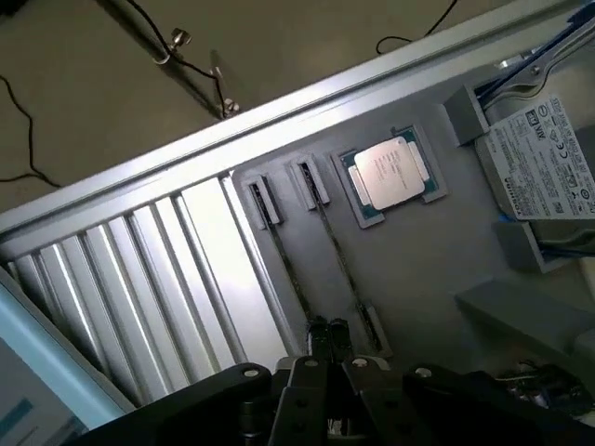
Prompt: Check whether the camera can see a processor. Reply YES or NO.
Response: YES

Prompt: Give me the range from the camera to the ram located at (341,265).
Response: 0.258 m or so.

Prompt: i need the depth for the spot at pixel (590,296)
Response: Estimated at 0.258 m.

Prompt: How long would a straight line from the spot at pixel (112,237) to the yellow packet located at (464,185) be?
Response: I can't spot any yellow packet.

